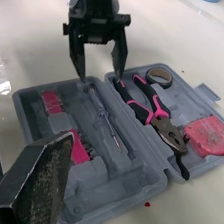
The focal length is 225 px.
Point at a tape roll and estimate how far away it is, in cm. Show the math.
Position in the image: (160, 77)
Edge pixels: (147, 71), (172, 81)
Span in the image = sqrt((172 - 147)**2 + (81 - 71)**2) = 27 px
Real span ~ 4.2 cm
Distance from the camera = focal length * real span / span in the image = 225 * 4.2 / 27 = 35.0 cm
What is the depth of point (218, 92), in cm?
37.6
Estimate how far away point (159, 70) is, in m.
0.362
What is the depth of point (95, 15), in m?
0.255
